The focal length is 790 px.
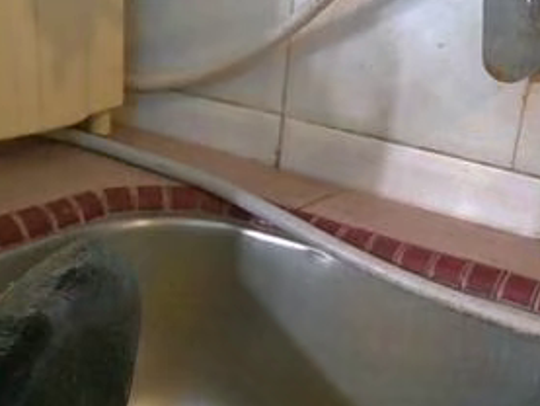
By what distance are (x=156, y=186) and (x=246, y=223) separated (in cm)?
6.3

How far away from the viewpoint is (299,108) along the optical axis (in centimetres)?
53.6

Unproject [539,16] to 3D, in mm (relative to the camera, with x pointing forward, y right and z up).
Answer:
(381, 132, 91)

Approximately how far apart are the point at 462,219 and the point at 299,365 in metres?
0.135

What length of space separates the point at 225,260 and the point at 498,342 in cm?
16.9

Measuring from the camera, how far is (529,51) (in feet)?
1.226

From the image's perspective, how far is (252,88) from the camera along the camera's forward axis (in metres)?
0.553

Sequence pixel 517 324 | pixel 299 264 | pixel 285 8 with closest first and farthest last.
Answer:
pixel 517 324 → pixel 299 264 → pixel 285 8

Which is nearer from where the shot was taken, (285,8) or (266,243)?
(266,243)

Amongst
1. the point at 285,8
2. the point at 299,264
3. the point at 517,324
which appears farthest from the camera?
the point at 285,8

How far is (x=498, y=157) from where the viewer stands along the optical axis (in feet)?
1.533

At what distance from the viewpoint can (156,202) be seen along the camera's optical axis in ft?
1.585

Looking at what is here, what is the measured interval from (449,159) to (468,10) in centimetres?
8.9

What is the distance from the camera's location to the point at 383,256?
0.431 metres

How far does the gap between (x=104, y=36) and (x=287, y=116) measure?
0.134 m

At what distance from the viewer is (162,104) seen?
59.6 centimetres

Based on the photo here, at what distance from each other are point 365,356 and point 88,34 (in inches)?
10.85

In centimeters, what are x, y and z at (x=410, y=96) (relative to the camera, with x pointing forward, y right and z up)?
(49.0, 8.8, 6.6)

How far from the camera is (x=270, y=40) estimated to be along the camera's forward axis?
1.706 feet

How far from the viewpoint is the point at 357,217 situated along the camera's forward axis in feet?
1.557

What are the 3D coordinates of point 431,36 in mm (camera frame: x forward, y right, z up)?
(474, 98, 100)

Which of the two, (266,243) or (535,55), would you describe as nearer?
(535,55)

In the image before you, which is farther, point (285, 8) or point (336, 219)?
point (285, 8)
